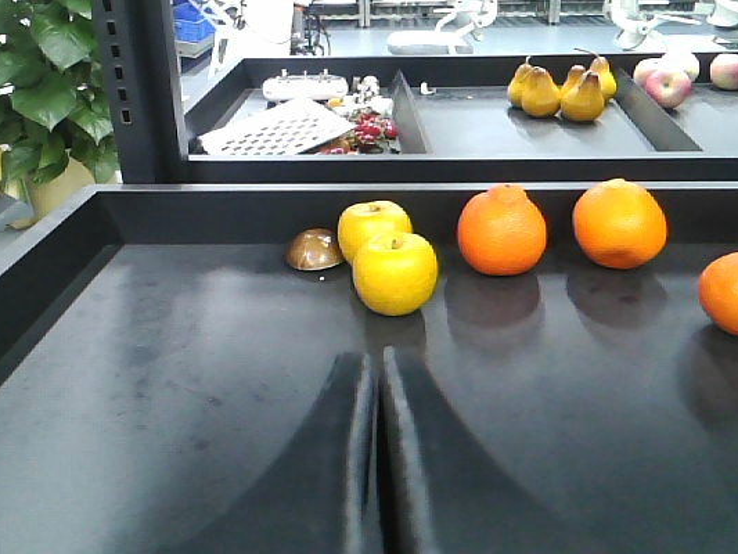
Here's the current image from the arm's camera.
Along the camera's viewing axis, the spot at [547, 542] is 67 millimeters out.
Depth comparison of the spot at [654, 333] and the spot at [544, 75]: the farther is the spot at [544, 75].
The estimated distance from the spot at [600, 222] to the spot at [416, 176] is 263 millimeters.
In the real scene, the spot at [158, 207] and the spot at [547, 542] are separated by 792 millimeters, point to point.
